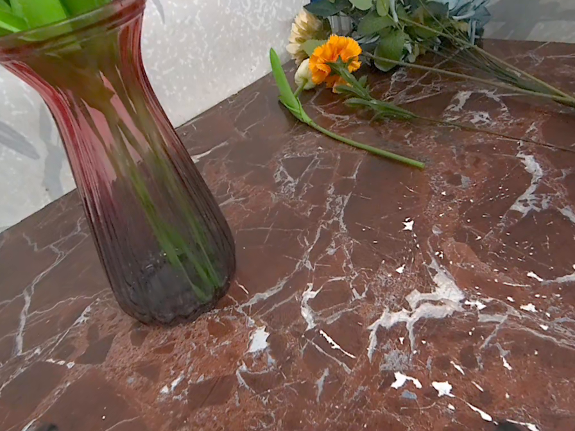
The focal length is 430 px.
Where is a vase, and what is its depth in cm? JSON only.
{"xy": [165, 244], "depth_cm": 30.5}
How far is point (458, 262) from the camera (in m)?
0.328
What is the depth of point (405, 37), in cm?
59.9
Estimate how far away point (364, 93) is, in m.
0.545
